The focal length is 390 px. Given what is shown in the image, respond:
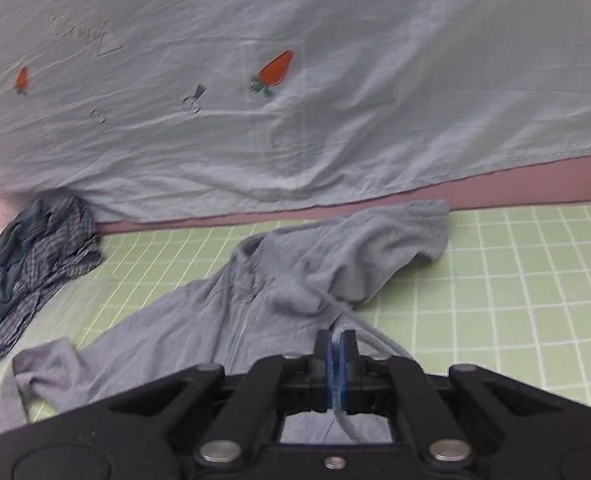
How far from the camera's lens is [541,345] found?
0.942 ft

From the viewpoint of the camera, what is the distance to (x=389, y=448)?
5.6 cm

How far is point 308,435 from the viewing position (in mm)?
276

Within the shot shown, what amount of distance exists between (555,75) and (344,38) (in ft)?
0.846

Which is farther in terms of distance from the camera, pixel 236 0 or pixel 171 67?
pixel 171 67

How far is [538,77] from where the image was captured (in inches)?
14.67

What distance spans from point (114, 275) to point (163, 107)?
0.265 metres

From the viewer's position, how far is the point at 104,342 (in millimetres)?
440

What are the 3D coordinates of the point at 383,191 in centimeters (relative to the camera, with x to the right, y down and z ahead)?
(11.4, -6.3, 49.9)

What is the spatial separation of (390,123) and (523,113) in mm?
169

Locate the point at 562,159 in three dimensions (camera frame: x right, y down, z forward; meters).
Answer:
(0.339, -0.106, 0.412)

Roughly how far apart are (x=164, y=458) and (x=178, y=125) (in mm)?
553

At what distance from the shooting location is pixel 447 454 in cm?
5.2

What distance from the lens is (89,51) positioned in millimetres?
478

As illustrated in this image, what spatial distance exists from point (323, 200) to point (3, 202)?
77.2 centimetres

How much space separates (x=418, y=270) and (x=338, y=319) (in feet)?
0.372

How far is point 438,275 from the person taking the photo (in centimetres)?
39.5

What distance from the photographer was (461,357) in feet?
1.013

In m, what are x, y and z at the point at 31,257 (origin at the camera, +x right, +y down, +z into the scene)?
(-0.489, 0.031, 0.604)

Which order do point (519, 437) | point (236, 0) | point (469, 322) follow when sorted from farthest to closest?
1. point (236, 0)
2. point (469, 322)
3. point (519, 437)

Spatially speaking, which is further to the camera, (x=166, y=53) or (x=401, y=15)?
(x=166, y=53)

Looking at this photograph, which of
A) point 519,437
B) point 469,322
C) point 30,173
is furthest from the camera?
point 30,173

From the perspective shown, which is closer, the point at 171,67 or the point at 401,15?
the point at 401,15
